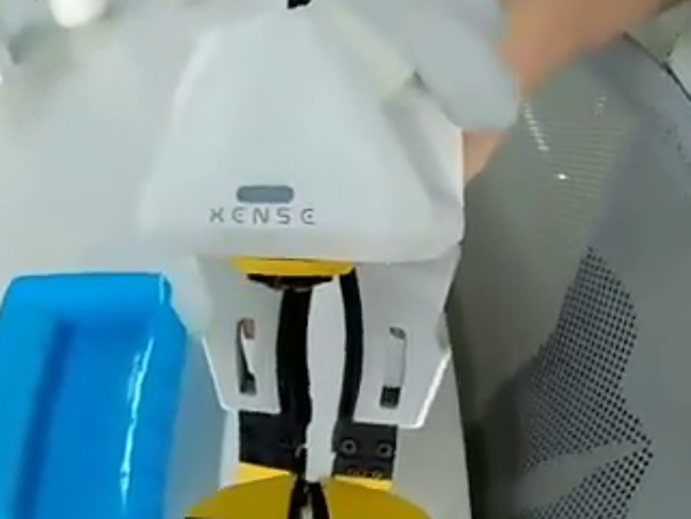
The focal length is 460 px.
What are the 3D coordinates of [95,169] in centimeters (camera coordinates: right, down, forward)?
(-23.3, -8.5, 37.3)

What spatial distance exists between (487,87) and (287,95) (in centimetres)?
3.5

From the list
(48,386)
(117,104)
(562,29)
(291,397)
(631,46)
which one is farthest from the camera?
(117,104)

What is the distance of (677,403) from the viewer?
0.553 ft

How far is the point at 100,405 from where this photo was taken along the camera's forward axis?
0.244 meters

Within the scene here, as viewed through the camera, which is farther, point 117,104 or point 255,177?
point 117,104

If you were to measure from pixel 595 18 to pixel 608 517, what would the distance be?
0.245m

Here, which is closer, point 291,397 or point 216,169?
point 216,169

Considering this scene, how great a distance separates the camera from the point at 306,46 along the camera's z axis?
74mm

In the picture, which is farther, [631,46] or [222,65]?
[631,46]

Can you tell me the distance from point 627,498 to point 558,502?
1.63 inches

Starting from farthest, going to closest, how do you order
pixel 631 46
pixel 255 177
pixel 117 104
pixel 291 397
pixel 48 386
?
1. pixel 117 104
2. pixel 48 386
3. pixel 631 46
4. pixel 291 397
5. pixel 255 177

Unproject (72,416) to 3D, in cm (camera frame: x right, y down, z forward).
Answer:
(-17.2, 10.1, 23.8)

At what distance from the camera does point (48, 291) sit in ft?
0.806

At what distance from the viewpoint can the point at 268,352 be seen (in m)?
0.151

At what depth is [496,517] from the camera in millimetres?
220

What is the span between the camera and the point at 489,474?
0.240 m

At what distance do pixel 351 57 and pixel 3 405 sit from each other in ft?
0.925

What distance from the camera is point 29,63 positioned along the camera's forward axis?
0.535 m

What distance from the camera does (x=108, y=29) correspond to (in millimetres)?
562

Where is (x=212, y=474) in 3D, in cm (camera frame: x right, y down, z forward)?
(-7.3, 12.1, 22.5)

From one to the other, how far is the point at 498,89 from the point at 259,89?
0.042 m

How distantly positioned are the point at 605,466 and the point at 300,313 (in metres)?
0.181
